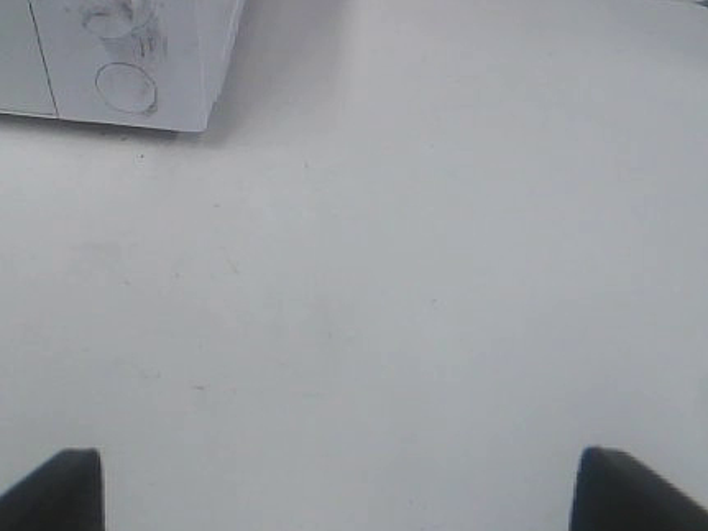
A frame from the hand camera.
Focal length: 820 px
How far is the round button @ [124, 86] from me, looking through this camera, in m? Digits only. 0.493
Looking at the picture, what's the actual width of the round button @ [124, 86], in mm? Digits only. 36
